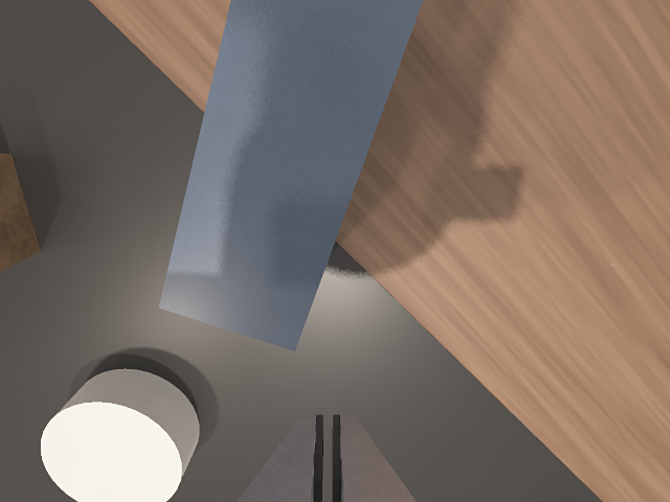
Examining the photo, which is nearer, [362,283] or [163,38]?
[163,38]

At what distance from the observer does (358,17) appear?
9.4 cm

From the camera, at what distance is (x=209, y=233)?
0.363 ft

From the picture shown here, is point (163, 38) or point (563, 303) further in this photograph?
point (563, 303)

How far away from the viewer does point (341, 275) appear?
0.176 metres

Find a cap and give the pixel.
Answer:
[121, 439]

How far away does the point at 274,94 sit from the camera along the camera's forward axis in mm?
99

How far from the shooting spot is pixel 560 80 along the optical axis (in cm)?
15.0

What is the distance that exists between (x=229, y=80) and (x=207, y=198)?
0.028 metres

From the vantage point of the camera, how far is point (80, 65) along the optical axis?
154 mm

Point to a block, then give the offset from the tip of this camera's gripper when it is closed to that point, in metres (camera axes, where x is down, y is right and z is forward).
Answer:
(281, 158), offset (-0.067, -0.011, -0.011)

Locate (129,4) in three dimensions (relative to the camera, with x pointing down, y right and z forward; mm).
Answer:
(-82, -68, 147)

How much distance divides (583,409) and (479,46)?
0.508ft

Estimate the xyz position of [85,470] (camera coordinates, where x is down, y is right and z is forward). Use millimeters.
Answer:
(91, -103, 184)

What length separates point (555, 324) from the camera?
0.590 feet

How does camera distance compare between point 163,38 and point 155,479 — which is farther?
point 155,479

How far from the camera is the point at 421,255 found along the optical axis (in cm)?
17.2

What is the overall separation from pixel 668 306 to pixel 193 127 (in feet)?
0.636

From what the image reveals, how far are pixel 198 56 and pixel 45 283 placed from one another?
0.111 meters
